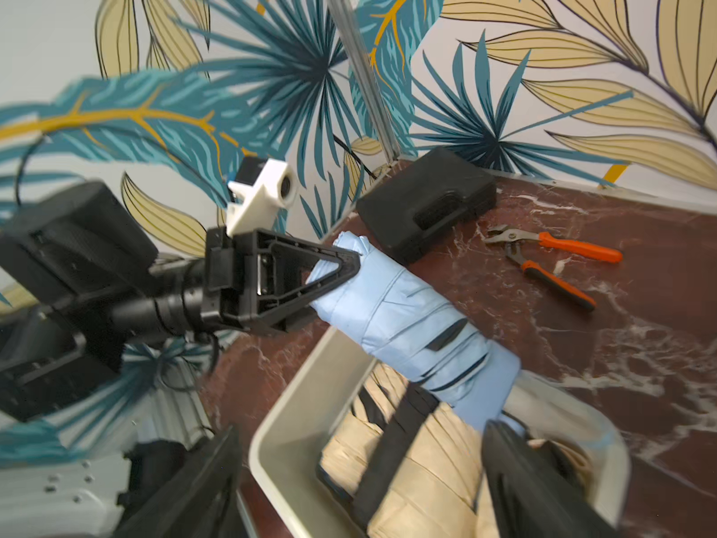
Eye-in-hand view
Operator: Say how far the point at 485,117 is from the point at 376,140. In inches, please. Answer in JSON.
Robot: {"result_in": 12.6}
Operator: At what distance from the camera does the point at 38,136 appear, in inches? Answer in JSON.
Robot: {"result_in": 17.3}
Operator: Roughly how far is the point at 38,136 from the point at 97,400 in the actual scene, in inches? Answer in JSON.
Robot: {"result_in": 18.3}
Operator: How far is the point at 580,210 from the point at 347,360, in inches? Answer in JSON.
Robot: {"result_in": 17.9}
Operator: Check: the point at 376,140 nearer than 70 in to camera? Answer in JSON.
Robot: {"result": true}
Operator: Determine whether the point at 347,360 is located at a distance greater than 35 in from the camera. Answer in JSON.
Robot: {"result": false}
